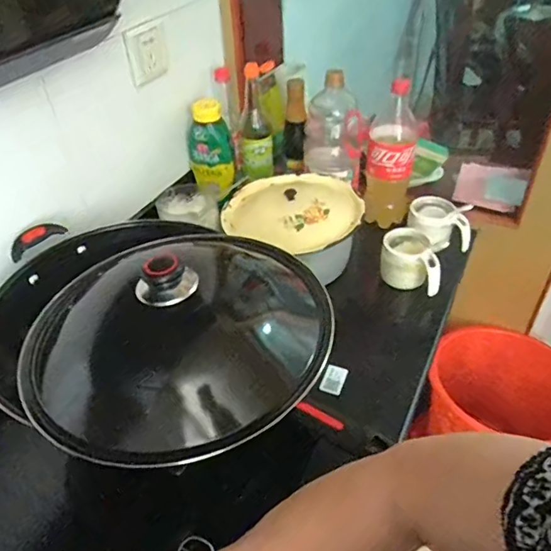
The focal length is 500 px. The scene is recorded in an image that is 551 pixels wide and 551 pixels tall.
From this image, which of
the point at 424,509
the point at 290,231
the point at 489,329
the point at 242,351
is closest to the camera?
the point at 424,509

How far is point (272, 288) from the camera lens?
25.28 inches

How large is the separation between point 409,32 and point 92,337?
2023 millimetres

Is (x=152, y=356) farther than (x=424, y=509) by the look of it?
Yes

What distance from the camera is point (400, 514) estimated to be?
35.6 cm

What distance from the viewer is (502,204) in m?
1.011

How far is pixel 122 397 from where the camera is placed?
1.860 ft

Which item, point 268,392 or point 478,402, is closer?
point 268,392

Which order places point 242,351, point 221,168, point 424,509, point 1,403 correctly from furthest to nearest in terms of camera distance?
point 221,168, point 242,351, point 1,403, point 424,509

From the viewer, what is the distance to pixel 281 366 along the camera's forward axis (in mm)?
629

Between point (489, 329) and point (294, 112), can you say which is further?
point (489, 329)

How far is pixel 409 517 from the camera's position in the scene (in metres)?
0.353

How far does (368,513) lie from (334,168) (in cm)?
72.6

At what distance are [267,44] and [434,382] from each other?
76.3 cm

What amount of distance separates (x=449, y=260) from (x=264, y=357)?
459 mm

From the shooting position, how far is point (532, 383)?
3.597 ft

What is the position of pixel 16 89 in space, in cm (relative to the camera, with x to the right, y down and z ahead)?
(-34.7, -24.9, 67.0)

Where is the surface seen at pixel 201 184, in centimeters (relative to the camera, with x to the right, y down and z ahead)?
(-15.3, -18.8, 103.7)

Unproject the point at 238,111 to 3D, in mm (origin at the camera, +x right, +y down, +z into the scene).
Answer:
(-74, -332, 1010)

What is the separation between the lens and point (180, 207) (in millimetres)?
954

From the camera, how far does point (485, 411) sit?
1.221 m

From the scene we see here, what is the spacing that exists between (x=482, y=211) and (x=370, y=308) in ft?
1.041

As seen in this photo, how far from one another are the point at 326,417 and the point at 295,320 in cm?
16.4
